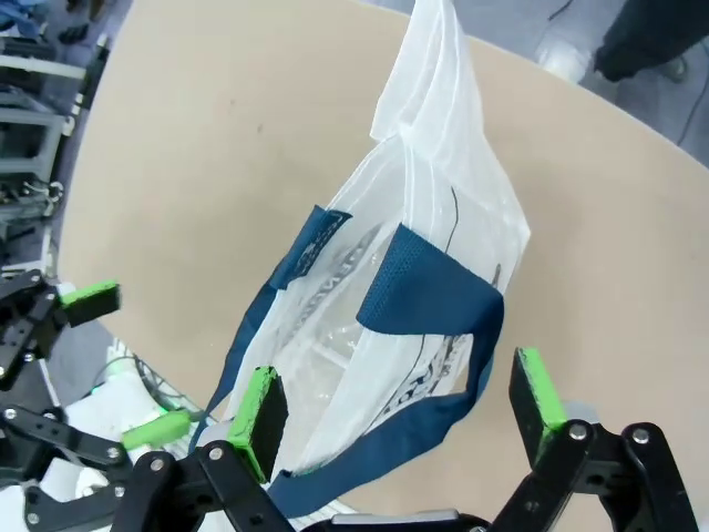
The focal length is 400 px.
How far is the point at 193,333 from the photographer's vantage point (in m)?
0.535

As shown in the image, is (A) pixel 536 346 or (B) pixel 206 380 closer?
(A) pixel 536 346

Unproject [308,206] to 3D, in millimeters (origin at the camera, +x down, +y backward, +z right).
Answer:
(-79, -453, -54)

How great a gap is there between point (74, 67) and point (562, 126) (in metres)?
2.191

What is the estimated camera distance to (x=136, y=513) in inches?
2.75

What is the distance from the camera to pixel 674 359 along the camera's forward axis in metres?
0.348

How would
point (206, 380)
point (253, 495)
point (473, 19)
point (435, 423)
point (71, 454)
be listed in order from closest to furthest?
point (253, 495) < point (71, 454) < point (435, 423) < point (206, 380) < point (473, 19)

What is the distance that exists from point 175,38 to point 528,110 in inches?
19.35

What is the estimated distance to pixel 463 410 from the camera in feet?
0.894

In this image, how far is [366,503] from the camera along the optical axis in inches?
19.57

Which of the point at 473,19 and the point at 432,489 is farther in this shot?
the point at 473,19

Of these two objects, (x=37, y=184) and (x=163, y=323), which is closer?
(x=163, y=323)

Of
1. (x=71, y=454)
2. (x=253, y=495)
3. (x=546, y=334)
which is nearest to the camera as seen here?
(x=253, y=495)

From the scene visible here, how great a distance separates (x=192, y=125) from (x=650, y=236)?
57.7 cm

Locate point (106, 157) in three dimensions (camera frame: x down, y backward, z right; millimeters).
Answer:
(-190, -541, -403)

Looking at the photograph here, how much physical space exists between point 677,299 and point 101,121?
0.852 meters

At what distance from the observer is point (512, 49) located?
1008 millimetres

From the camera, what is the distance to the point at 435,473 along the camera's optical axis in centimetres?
45.7

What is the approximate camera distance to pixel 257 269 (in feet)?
1.591

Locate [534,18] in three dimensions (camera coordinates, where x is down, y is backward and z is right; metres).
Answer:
(-0.794, -0.964, 0.553)

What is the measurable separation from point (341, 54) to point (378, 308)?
1.249 ft

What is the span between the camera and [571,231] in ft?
1.215

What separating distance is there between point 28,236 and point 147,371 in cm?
190.2
